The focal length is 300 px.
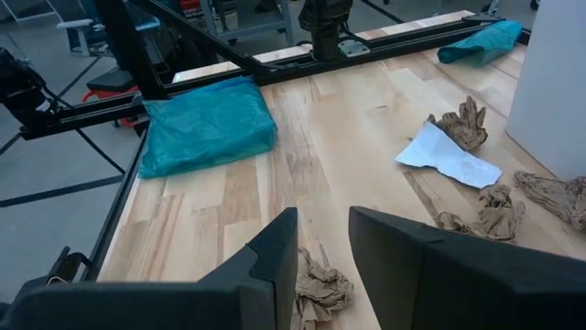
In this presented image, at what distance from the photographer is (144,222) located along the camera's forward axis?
1.210 ft

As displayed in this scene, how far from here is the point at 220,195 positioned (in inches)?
15.13

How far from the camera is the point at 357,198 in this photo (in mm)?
343

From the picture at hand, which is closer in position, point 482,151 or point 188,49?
point 482,151

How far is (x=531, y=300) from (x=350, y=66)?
625 mm

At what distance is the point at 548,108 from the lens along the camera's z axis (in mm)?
311

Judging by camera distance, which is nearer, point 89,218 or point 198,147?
point 198,147

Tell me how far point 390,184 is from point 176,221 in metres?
0.26

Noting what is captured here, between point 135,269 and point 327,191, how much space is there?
0.753 feet

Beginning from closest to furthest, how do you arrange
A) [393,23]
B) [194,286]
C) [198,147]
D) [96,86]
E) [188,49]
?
[194,286]
[198,147]
[96,86]
[188,49]
[393,23]

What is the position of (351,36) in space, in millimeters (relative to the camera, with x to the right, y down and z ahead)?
(120, -278, 628)

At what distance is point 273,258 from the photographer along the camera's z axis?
0.07 m

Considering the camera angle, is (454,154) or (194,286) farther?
(454,154)

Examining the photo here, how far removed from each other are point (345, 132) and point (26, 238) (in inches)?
73.15

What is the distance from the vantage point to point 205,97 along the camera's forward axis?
0.55 meters

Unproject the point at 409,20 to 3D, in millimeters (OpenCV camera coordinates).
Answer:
(1164, -1480, 2977)

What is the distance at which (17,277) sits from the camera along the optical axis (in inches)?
52.62

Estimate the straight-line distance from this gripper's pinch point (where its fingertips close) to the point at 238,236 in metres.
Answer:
0.24

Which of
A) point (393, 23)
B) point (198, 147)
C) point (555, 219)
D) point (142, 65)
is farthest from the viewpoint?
point (393, 23)

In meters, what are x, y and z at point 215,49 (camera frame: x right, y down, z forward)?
(-0.149, -0.222, 0.560)

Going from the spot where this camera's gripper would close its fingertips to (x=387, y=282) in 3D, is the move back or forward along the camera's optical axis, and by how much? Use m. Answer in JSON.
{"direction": "back", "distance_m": 0.036}

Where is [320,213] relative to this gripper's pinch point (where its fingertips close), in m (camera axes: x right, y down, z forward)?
(0.019, 0.033, 0.227)

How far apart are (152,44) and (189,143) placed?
2297 mm

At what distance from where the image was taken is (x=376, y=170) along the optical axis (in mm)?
374

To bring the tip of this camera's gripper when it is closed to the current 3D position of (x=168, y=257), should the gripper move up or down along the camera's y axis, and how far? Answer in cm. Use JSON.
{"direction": "down", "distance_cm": 8.0}

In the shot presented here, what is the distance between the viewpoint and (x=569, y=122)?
290 millimetres

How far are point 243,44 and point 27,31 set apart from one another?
12.698 feet
